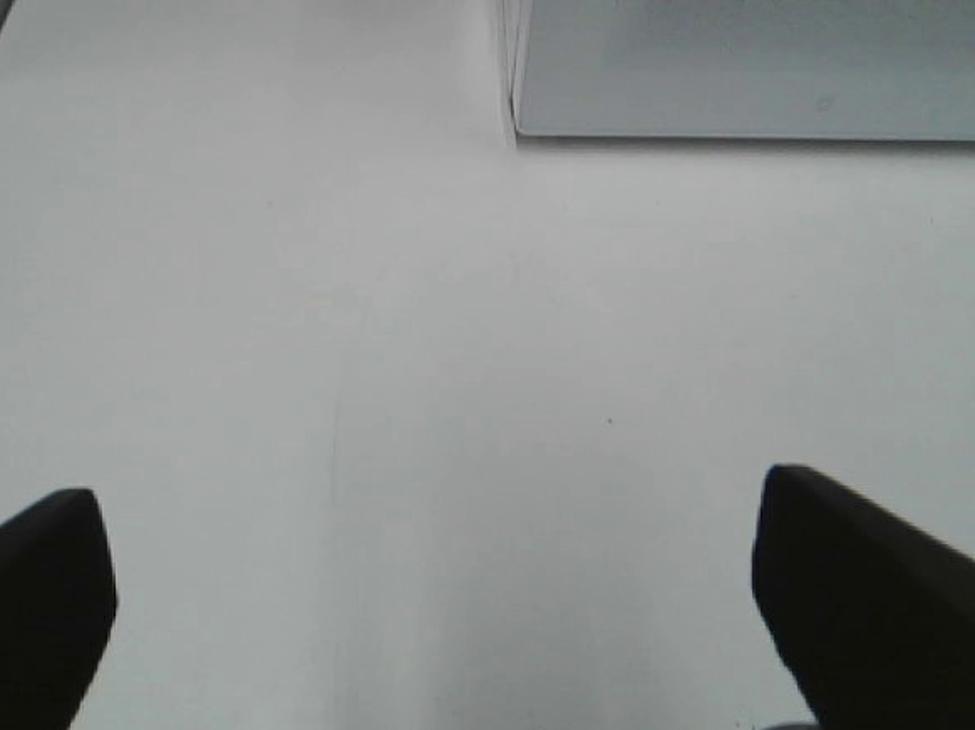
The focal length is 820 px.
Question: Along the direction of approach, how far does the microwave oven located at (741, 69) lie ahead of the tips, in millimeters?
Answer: 385 mm

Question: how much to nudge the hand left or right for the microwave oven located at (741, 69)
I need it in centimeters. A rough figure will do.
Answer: right 17 cm

